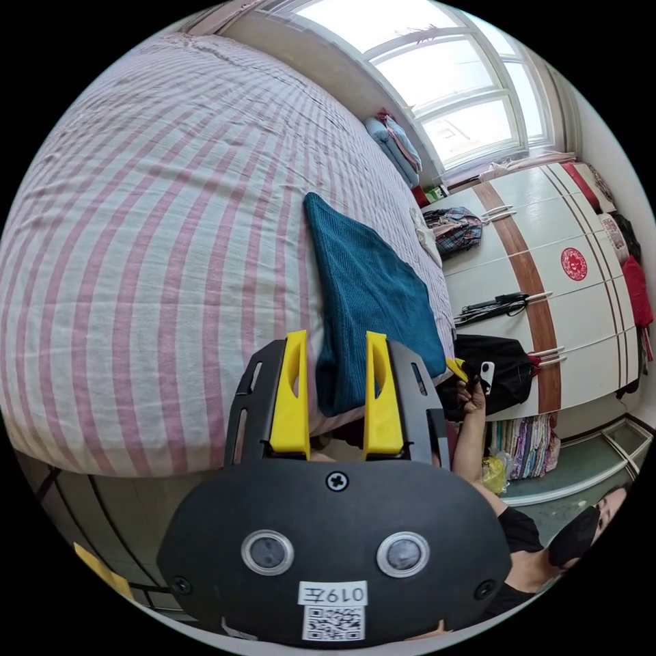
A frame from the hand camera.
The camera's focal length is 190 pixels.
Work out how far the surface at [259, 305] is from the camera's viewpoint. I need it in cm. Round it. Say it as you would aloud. twenty-six centimetres
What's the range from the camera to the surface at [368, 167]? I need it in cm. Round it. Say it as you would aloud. eighty-six centimetres
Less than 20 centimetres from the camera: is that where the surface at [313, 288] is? no
